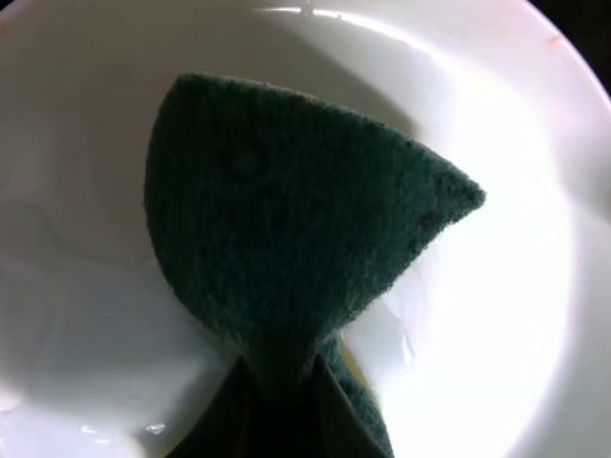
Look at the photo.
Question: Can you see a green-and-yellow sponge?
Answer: yes

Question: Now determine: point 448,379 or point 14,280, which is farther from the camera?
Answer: point 448,379

